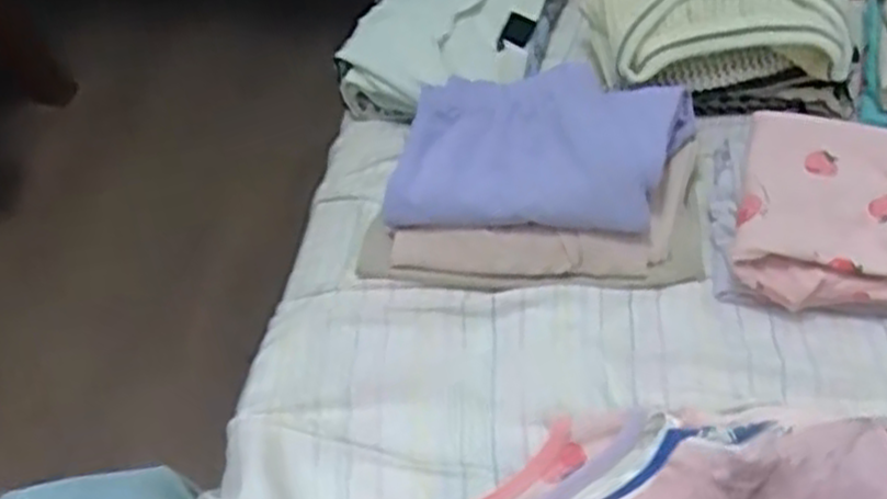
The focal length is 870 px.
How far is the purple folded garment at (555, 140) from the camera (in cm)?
65.6
